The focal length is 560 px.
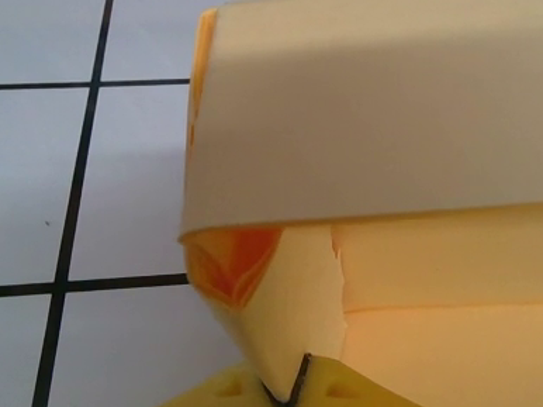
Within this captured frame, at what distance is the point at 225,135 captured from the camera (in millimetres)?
69

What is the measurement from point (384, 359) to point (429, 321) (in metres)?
0.017

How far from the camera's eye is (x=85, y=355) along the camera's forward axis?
15.0cm

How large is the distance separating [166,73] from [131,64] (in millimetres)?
17

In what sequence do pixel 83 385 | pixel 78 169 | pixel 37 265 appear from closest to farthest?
pixel 83 385 → pixel 37 265 → pixel 78 169

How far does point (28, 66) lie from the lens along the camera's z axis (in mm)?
236

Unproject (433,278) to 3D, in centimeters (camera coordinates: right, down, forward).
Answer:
(4.4, 2.0, 15.0)

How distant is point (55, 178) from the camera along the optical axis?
19.3cm

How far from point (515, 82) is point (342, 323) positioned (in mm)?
98

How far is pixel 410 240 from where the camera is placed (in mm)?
140

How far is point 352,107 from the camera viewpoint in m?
0.067

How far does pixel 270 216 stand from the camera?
0.060 metres

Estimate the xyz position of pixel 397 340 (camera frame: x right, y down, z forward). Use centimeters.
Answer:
(3.5, 3.7, 15.3)

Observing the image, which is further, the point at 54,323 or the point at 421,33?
the point at 54,323

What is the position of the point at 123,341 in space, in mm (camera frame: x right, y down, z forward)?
(-40, 37, 153)

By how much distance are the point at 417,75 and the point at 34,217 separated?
0.148m

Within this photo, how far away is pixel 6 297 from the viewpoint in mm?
161

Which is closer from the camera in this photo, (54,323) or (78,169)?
(54,323)

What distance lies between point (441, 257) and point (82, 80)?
0.537 feet

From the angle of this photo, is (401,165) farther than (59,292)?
No

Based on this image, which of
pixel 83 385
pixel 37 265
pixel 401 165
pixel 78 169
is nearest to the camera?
pixel 401 165

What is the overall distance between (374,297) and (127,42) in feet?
0.550

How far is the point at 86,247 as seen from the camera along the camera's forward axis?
0.174 m
